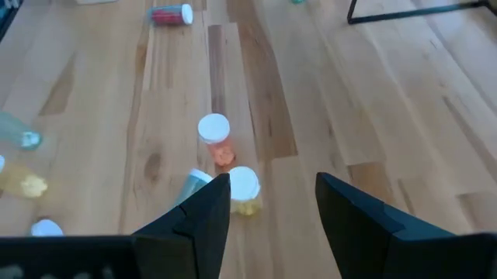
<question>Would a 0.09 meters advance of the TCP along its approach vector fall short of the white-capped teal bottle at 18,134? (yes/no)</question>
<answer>yes</answer>
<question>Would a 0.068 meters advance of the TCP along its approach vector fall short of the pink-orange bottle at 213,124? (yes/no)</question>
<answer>yes</answer>
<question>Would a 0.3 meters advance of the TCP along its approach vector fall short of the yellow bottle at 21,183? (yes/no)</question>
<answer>no</answer>
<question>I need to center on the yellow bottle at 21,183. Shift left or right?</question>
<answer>left</answer>
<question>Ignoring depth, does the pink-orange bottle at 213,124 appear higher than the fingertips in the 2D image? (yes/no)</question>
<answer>yes</answer>
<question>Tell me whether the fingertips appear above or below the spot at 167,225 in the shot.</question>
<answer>above</answer>
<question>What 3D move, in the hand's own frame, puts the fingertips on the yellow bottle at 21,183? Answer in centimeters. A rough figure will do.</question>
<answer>25 centimeters left, then 8 centimeters down, then 13 centimeters forward</answer>
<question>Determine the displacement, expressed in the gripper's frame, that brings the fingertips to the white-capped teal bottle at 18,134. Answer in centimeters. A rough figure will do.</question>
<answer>28 centimeters left, then 4 centimeters down, then 17 centimeters forward</answer>
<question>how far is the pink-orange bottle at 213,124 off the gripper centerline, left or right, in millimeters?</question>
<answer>45 millimeters left</answer>
